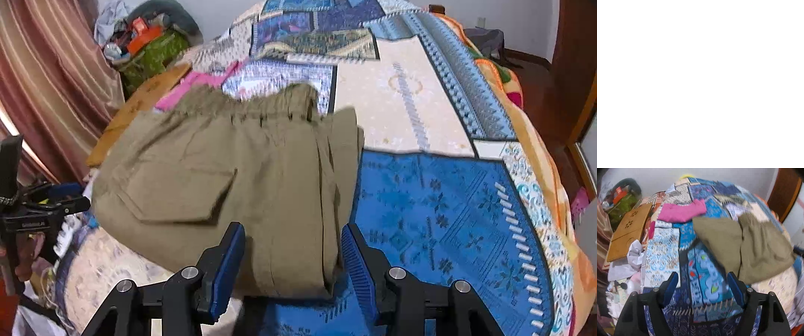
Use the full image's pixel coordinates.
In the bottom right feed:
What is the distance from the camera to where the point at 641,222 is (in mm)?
411

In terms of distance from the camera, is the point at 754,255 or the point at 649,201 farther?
the point at 649,201

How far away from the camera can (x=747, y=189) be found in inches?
50.96

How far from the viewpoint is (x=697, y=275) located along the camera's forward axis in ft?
0.614

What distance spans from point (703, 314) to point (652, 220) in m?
0.451

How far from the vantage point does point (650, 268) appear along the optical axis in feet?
0.735

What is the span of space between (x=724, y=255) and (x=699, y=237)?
69mm

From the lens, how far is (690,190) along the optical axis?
0.520m

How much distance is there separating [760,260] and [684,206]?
47.5 centimetres

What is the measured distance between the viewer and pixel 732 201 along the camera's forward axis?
1.144 feet

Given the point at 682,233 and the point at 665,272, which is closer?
the point at 665,272

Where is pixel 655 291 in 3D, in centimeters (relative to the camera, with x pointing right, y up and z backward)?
(-4.4, -3.9, -6.7)

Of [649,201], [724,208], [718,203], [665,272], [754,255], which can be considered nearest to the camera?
[754,255]

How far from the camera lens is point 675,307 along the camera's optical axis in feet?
0.552

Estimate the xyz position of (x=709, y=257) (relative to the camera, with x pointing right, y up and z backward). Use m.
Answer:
(0.021, -0.012, -0.189)

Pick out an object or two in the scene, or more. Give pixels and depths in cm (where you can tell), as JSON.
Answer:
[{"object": "wooden lap tray", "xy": [627, 232]}, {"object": "pants", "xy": [749, 248], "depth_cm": 16.4}, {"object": "folded pink garment", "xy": [681, 211], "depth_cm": 39.8}]

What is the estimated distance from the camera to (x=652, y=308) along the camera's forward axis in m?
0.048

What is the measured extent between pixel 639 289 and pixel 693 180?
2.863ft
